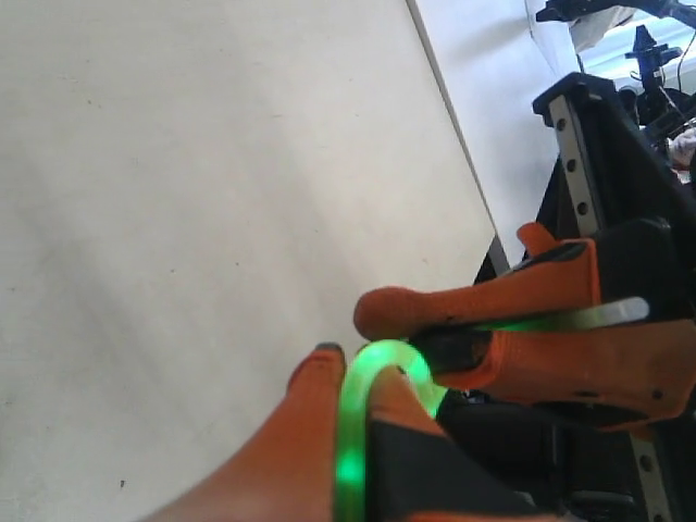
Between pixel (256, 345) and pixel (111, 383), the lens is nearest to pixel (111, 383).
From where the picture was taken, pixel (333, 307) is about 42.1 cm away.
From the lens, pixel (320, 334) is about 39.9 cm away.
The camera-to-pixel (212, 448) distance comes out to 30.1 cm.
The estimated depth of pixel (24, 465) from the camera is 22.7 cm.
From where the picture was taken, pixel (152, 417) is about 27.8 cm away.
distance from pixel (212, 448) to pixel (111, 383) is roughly 7.1 cm
